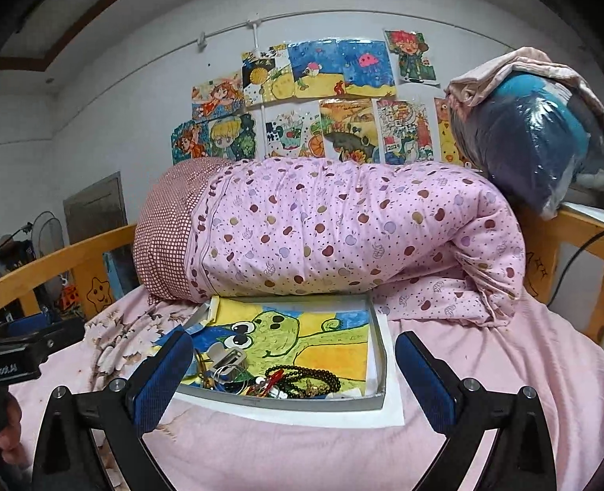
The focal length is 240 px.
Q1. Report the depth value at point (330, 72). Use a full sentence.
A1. In camera coordinates, point (330, 72) has a depth of 94.5 centimeters.

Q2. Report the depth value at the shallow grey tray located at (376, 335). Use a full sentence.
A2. In camera coordinates, the shallow grey tray located at (376, 335) has a depth of 34.6 centimeters.

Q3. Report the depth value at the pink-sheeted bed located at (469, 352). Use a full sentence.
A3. In camera coordinates, the pink-sheeted bed located at (469, 352) has a depth of 27.5 centimeters.

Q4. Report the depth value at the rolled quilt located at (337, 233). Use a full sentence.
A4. In camera coordinates, the rolled quilt located at (337, 233) has a depth of 39.9 centimeters.

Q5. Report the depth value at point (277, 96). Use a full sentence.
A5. In camera coordinates, point (277, 96) has a depth of 99.5 centimeters.

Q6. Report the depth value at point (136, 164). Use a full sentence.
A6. In camera coordinates, point (136, 164) has a depth of 116.1 centimeters.

